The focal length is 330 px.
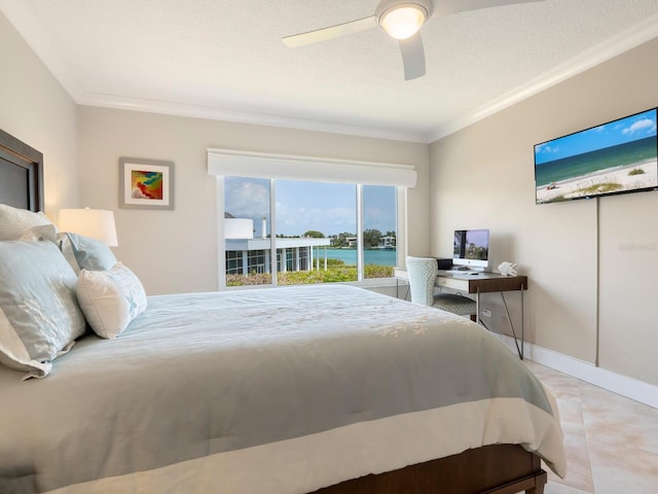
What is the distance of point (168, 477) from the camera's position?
92 cm

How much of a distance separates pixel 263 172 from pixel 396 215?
1918mm

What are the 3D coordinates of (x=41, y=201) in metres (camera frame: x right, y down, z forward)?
(-1.95, -0.31, 2.24)

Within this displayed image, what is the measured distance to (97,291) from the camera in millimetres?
1256

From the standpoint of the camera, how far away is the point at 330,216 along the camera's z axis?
13.9 ft

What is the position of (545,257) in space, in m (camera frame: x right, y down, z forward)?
(1.96, 0.10, 2.99)

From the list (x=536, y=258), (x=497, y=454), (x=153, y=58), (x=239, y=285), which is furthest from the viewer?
(x=239, y=285)

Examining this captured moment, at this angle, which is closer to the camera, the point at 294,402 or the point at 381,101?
the point at 294,402

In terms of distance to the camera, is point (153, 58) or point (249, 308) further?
point (153, 58)

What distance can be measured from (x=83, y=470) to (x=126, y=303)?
0.65 m

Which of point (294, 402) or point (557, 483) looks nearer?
point (294, 402)

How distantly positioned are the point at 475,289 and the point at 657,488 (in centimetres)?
164

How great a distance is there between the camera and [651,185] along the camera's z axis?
2.18m

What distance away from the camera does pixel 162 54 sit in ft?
8.17

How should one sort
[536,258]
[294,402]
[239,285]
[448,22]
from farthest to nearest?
[239,285] → [536,258] → [448,22] → [294,402]

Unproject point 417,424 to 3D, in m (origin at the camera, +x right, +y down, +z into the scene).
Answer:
(0.32, 0.64, 1.20)

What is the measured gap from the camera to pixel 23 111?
211 cm

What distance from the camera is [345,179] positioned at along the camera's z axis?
13.5 feet

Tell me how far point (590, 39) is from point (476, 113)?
1.30 meters

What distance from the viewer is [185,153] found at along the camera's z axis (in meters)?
3.48

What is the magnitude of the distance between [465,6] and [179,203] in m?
3.00

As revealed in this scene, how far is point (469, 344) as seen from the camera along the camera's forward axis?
4.40 feet

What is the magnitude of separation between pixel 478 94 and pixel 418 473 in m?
3.30
